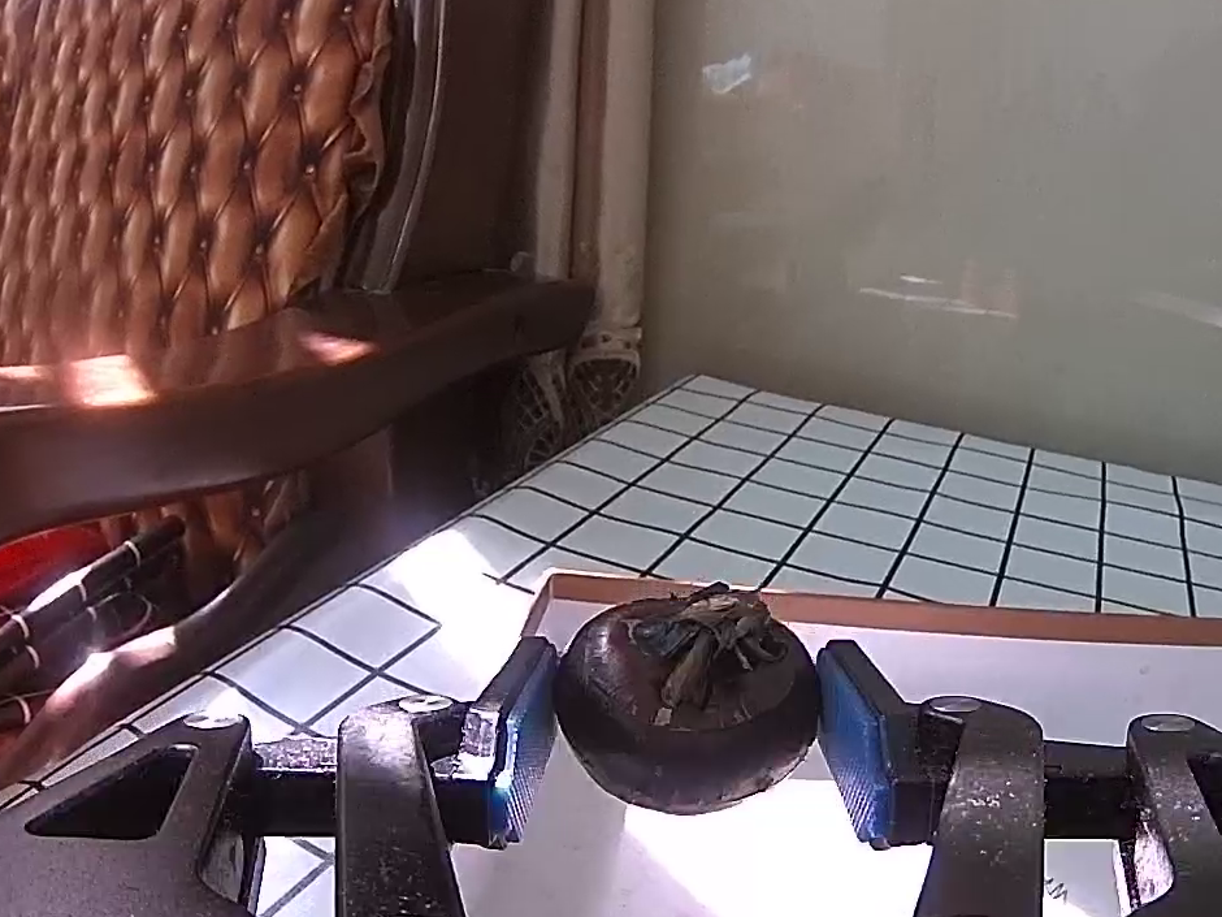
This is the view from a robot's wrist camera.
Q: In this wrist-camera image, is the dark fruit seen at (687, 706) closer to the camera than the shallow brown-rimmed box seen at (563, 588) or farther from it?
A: closer
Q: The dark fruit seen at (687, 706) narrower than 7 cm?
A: yes
